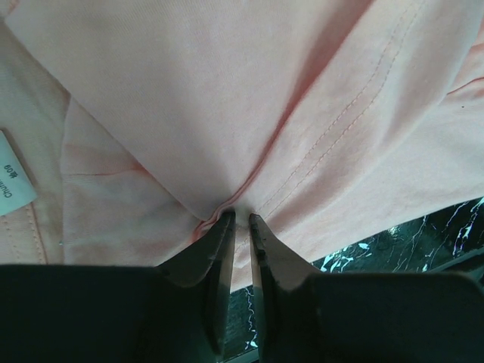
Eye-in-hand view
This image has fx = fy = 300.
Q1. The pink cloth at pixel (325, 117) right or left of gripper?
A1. right

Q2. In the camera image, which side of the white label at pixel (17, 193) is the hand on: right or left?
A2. right

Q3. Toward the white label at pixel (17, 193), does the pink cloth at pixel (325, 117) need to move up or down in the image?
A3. down

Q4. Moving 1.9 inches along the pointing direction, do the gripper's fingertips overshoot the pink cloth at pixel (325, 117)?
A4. yes

